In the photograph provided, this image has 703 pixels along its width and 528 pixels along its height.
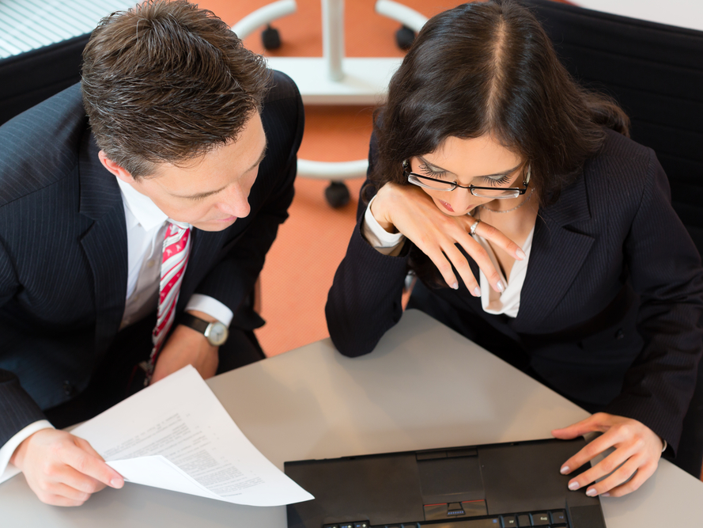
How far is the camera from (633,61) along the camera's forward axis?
4.27 feet

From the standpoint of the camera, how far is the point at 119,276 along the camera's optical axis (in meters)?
1.19

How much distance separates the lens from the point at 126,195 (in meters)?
1.12

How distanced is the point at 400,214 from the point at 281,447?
466mm

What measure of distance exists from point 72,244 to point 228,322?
414mm

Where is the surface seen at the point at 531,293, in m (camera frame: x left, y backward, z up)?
(-0.36, -1.21, -0.06)

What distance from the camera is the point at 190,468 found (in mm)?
912

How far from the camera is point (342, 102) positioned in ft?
8.68

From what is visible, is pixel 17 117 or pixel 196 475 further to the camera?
pixel 17 117

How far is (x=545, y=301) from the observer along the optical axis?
1209 millimetres

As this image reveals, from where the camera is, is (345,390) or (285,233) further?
(285,233)

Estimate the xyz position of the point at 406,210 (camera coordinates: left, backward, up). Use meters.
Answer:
(-0.10, -1.12, 0.10)

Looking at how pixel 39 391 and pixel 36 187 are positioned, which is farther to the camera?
pixel 39 391

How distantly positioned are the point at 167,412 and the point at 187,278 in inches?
15.5

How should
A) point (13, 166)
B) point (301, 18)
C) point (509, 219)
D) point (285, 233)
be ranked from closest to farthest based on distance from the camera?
point (13, 166) → point (509, 219) → point (285, 233) → point (301, 18)

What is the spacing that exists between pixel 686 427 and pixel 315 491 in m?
0.86

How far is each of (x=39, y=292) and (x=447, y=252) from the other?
0.76m

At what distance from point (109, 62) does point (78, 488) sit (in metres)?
0.64

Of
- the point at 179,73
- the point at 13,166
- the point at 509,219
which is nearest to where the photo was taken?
the point at 179,73

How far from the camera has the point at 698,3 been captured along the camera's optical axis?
273 cm

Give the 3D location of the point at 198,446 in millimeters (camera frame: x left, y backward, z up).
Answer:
(245, -954, -292)

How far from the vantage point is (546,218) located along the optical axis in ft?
3.81

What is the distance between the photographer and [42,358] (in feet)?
4.18
